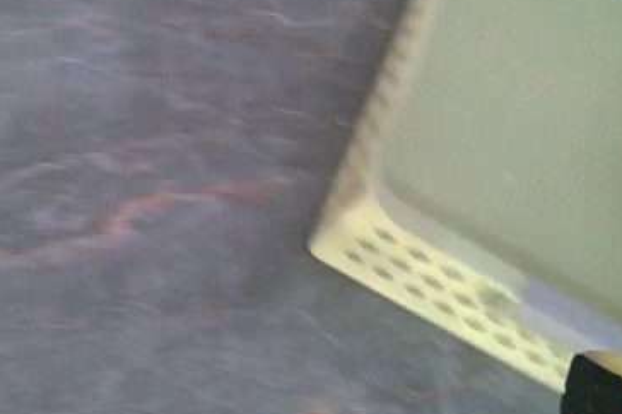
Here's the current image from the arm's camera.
Operator: How far to go forward till I'm level with the basket at (571, 120)? Round it.
Robot: 27 cm
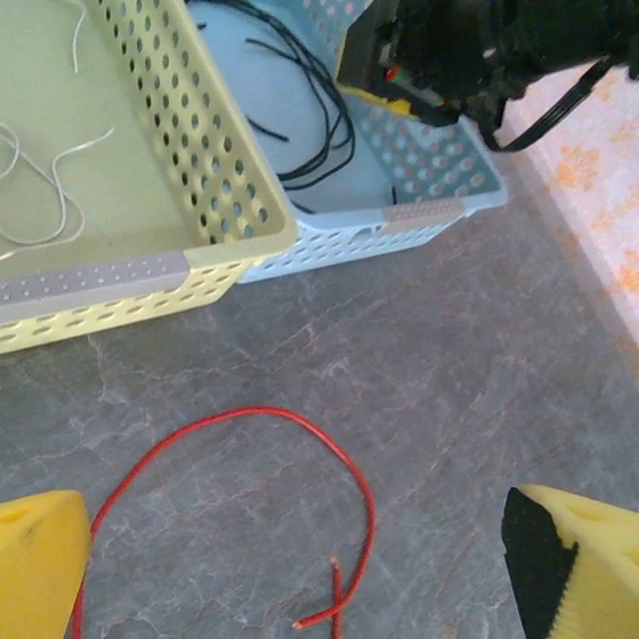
Operator: How far to go forward till I'm level with the pale blue perforated plastic basket at (438, 167)? Round it.
Robot: 36 cm
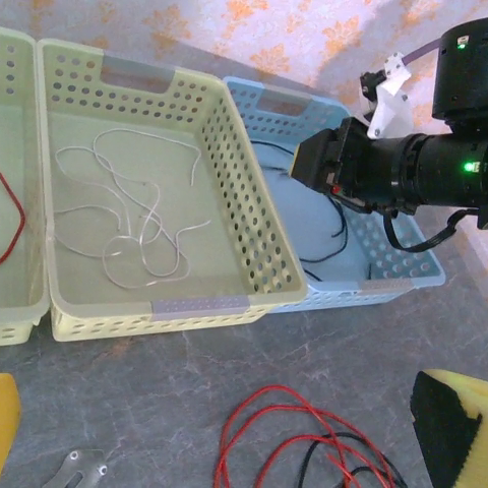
Operator: How far to go forward till I'm level with the blue basket at (395, 281)? Round it.
Robot: 28 cm
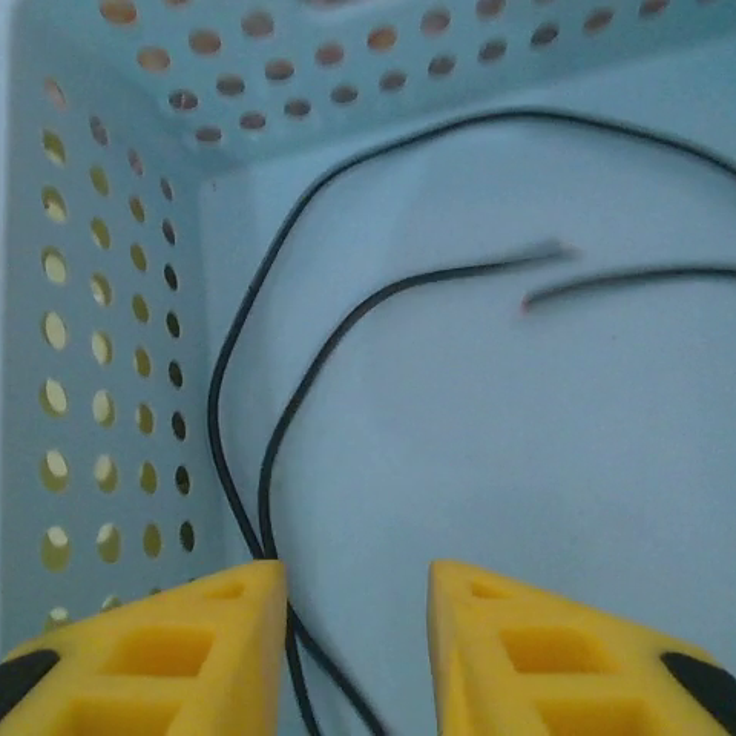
Operator: How far to go forward till I'm level with the blue basket at (91, 230)? Round it.
Robot: 7 cm
